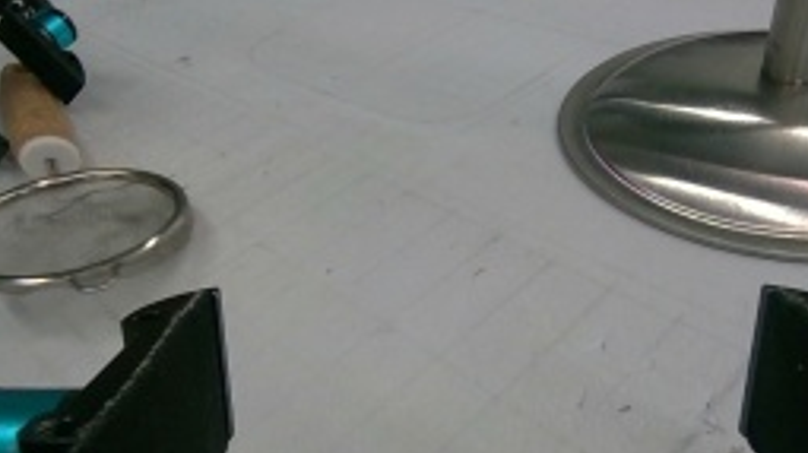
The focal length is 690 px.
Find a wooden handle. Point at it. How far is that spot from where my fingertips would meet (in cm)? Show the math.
Where the fingertips would meet: pixel (468, 340), depth ~ 11.2 cm
Wooden handle: pixel (39, 128), depth ~ 26.2 cm
Ahead = object depth - fingertip depth = 26.2 - 11.2 = 15.0 cm
Right of the fingertips ~ -15.2 cm
Down from the fingertips ~ -7.2 cm
Straight-line distance = sqrt(ahead**2 + right**2 + down**2) = sqrt(15.0**2 + (-15.2)**2 + (-7.2)**2) = 22.5 cm
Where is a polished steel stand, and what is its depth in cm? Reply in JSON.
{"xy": [800, 147], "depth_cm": 20.5}
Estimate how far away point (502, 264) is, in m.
0.198
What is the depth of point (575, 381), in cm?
16.4
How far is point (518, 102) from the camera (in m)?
0.267
